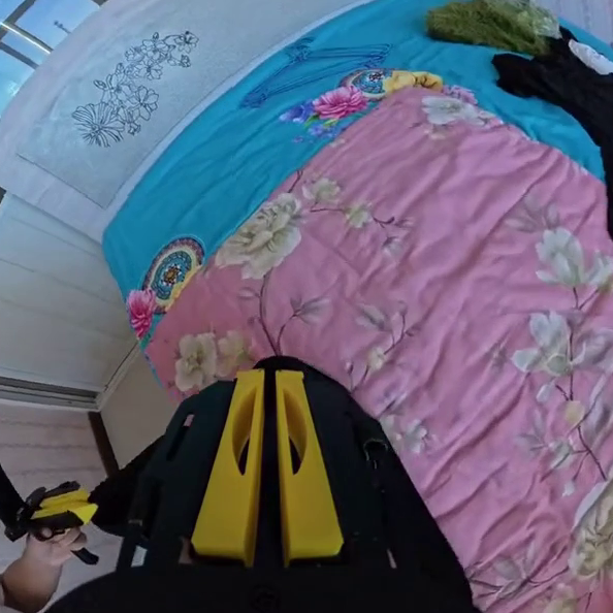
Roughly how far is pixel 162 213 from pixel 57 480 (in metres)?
1.253

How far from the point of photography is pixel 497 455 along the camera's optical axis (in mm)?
281

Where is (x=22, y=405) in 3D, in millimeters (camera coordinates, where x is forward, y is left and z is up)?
(952, 1440, -414)

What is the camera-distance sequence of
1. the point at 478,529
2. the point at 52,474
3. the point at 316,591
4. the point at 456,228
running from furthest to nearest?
the point at 52,474 > the point at 456,228 > the point at 478,529 > the point at 316,591

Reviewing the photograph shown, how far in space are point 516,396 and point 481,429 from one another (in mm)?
61

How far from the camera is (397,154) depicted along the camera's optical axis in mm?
484

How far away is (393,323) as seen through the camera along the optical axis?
380 mm

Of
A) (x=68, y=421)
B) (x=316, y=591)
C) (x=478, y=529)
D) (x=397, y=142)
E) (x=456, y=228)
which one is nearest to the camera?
(x=316, y=591)

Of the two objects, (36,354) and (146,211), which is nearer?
(146,211)

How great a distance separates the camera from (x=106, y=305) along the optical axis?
1126 mm

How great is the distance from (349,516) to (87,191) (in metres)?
1.014

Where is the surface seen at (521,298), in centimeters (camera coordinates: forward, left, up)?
(33.2, -28.3, 2.5)

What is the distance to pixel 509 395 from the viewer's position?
0.301 metres

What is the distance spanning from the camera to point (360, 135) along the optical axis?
0.542 metres

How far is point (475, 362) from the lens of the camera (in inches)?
12.92

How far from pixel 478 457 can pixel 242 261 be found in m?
0.475

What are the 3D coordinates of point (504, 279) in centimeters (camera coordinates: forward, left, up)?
(34.8, -26.5, 4.9)

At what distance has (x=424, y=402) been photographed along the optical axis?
33.1 cm

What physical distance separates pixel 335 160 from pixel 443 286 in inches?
12.73

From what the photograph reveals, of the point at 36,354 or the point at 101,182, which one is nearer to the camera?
the point at 101,182

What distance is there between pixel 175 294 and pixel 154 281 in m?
0.099

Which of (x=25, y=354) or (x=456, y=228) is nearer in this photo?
(x=456, y=228)

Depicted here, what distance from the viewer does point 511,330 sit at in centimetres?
32.5
